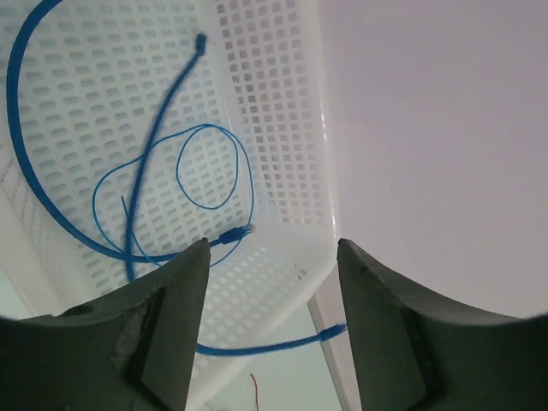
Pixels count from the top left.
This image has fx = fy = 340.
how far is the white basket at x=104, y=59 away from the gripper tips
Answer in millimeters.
207 mm
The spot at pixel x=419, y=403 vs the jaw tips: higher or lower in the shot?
lower
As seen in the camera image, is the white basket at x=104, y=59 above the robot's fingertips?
yes
